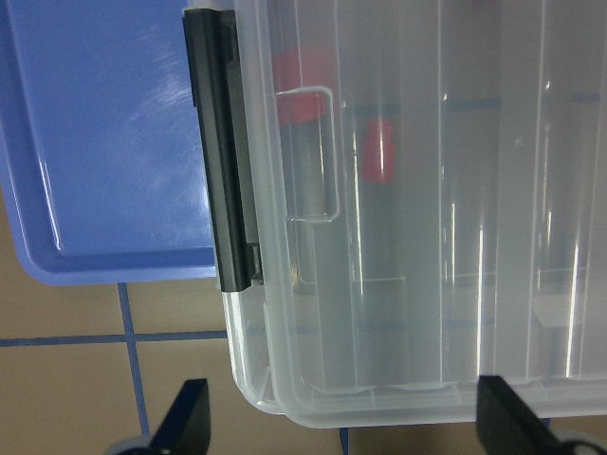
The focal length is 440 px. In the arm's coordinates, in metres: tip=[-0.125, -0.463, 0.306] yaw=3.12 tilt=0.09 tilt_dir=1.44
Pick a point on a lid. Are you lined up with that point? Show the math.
Lid: pixel (101, 172)
Going straight down, the gripper lands at: (322, 223)
Error right in the image ≈ -0.227 m
Error up in the image ≈ 0.059 m
Image right, in the arm's axes = (cos(yaw), sin(yaw)) = (cos(3.12), sin(3.12)) = (-1.000, 0.022)
Image up, in the arm's axes = (-sin(yaw), cos(yaw)) = (-0.022, -1.000)
Move = error right × image right + error up × image up = -0.227 × (-1.000, 0.022) + 0.059 × (-0.022, -1.000) = (0.226, -0.064) m
Target = tip + move = (-0.125, -0.463) + (0.226, -0.064) = (0.101, -0.527) m
Distance to move = √(0.226² + (-0.064)²) = 0.235 m
Lined up (within 0.02 m)? 0.235 ≥ 0.02, so no
